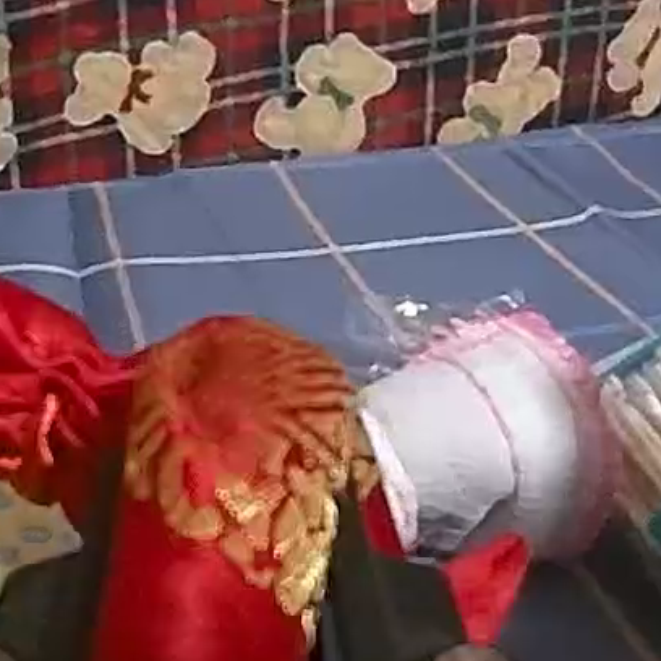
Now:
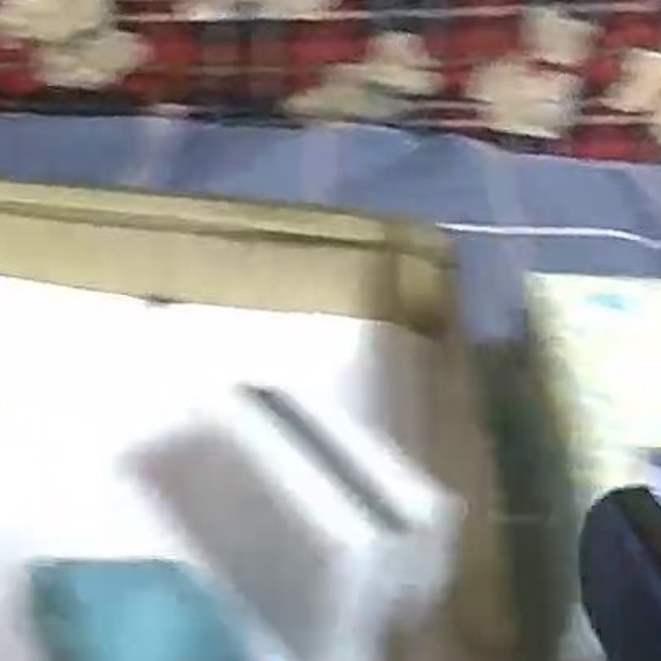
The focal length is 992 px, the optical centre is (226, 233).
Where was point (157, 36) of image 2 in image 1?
out of view
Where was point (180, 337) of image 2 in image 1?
out of view
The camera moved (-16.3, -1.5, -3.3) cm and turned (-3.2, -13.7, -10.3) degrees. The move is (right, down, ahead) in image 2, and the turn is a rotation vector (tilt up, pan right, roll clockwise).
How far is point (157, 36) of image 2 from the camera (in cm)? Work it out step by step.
Match in image 1: out of view, so can't triangulate
Estimated depth: about 49.2 cm
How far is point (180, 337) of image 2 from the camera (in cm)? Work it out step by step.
Match in image 1: out of view, so can't triangulate
Estimated depth: about 33.9 cm
